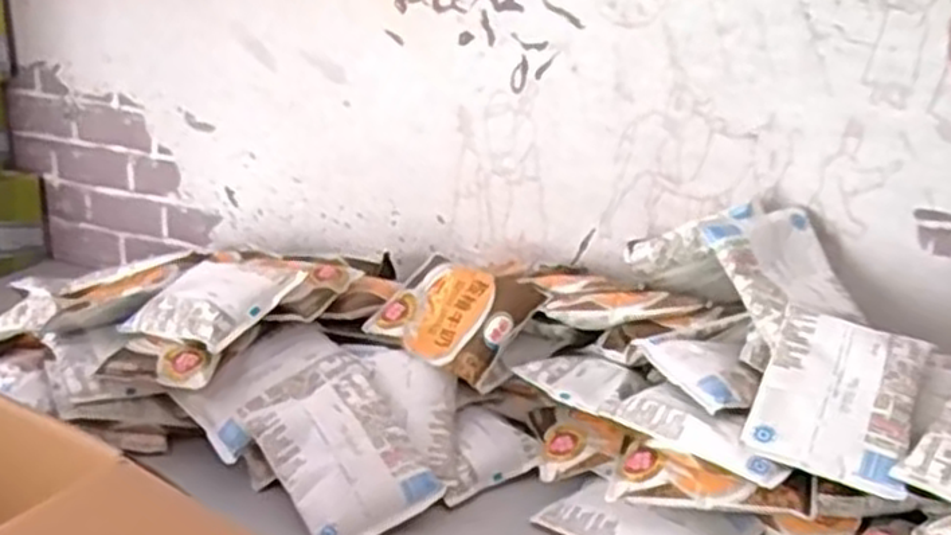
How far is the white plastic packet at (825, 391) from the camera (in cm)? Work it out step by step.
Endpoints: (758, 386), (911, 427)
Actual size ≈ 10.1 cm
Apparent size = sqrt((911 - 758)^2 + (427 - 386)^2) = 158 px
Focal length ≈ 920 px
Depth = focal length * actual size / apparent size = 920 * 10.1 / 158 = 58.8 cm
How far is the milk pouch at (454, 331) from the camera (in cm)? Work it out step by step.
Endpoints: (380, 309), (507, 376)
Actual size ≈ 11.6 cm
Apparent size = sqrt((507 - 380)^2 + (376 - 309)^2) = 144 px
Depth = focal length * actual size / apparent size = 920 * 11.6 / 144 = 74.1 cm
